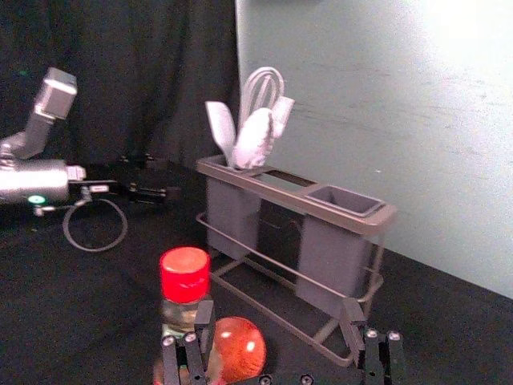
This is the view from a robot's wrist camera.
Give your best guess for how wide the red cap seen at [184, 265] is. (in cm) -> I'd say 2.9 cm.
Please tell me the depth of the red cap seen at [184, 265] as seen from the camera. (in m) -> It's about 0.197 m away.
